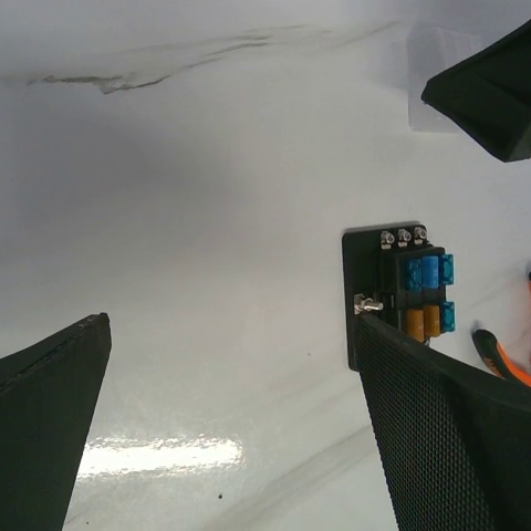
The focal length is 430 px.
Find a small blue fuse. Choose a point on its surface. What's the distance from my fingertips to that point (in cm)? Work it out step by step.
Where the fingertips would meet: at (213, 319), depth: about 15.0 cm
Small blue fuse: at (414, 281), depth: about 25.4 cm
Ahead = object depth - fingertip depth = 25.4 - 15.0 = 10.4 cm
Right of the fingertips: about 11.4 cm
Down from the fingertips: about -1.0 cm
Straight-line distance = sqrt(ahead^2 + right^2 + down^2) = sqrt(10.4^2 + 11.4^2 + (-1.0)^2) = 15.5 cm
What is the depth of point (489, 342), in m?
0.31
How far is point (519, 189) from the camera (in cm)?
34.2
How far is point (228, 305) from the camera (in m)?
0.23
